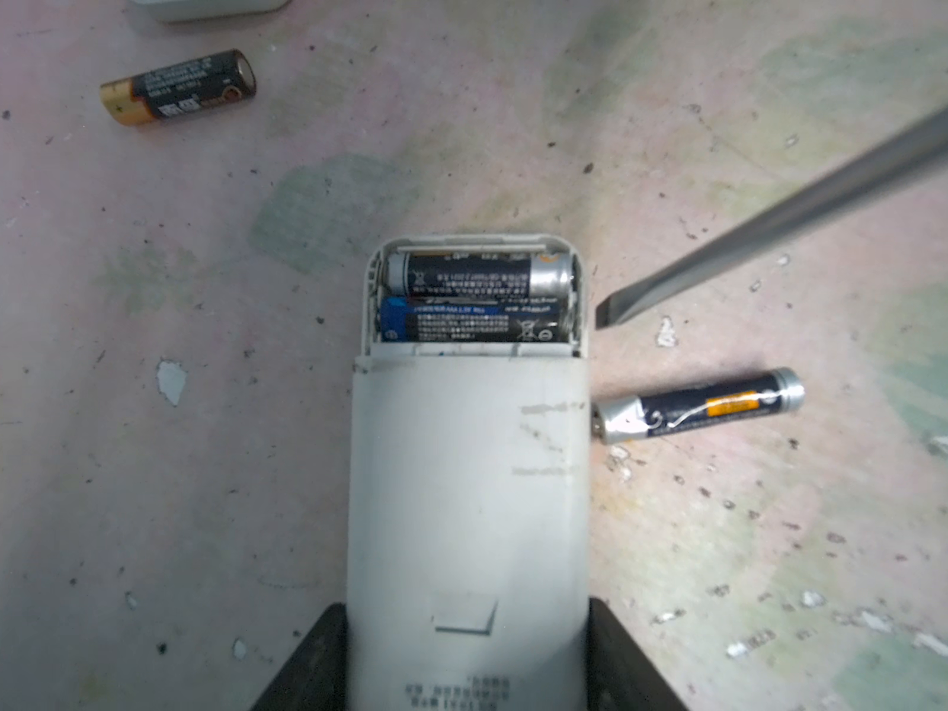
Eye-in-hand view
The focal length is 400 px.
Operator: Which lies at the greater depth: the counter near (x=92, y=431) or the silver-capped battery near (x=700, y=406)?
(A) the counter
(B) the silver-capped battery
Robot: (A)
Operator: What is the longest measurement of the gold-ended battery near (x=178, y=87)?
(A) 2.1cm
(B) 4.5cm
Robot: (B)
Operator: closer one? the gold-ended battery near (x=178, y=87) / the white remote
(A) the gold-ended battery
(B) the white remote
Robot: (B)
